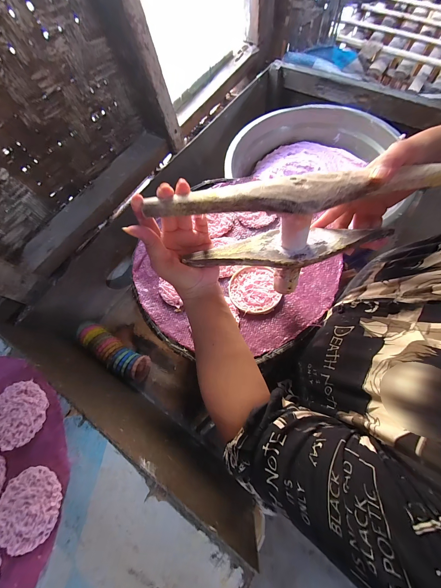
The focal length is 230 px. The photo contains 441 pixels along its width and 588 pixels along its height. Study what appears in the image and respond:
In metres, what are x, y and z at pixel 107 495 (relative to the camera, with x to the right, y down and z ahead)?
(-0.136, 0.244, 0.269)

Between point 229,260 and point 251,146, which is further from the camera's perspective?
point 251,146

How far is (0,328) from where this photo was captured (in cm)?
38.8

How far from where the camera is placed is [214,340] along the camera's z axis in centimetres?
27.2

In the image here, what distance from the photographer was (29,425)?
0.990 ft

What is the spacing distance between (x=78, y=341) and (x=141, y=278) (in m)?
0.282

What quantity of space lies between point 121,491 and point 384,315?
0.370 m

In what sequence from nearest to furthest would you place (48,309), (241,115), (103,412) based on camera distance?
1. (103,412)
2. (48,309)
3. (241,115)

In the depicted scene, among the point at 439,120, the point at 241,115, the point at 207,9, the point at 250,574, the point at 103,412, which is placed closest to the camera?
the point at 250,574

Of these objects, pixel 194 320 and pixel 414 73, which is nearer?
pixel 194 320

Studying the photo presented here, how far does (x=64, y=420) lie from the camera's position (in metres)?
0.305

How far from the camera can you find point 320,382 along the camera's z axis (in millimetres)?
265

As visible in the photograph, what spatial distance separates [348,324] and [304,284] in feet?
0.381

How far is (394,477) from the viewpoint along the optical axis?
5.45 inches

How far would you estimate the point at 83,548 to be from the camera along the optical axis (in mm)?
253

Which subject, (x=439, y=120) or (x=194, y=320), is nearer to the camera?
(x=194, y=320)

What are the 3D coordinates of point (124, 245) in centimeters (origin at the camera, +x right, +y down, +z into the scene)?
(-22.4, -11.2, 55.1)

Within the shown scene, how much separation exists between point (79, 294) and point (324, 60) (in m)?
1.002

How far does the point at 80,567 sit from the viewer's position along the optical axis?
24.7cm

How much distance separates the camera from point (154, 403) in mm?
528

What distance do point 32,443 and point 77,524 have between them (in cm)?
11.3

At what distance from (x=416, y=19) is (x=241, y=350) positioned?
4.027 feet

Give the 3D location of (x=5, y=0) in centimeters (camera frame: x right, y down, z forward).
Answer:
(-32.5, -44.2, 37.8)
